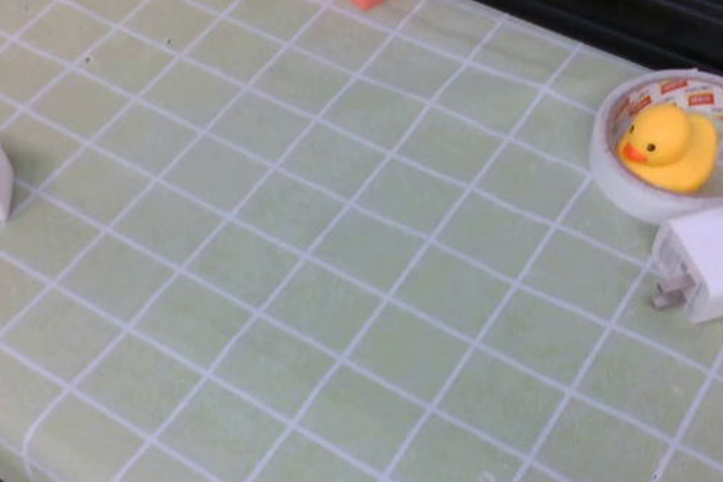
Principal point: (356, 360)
Taking the camera as the origin, where is the yellow duck? Express it as x, y, z in mm along x right, y down, z forward.
Answer:
(146, -100, 420)
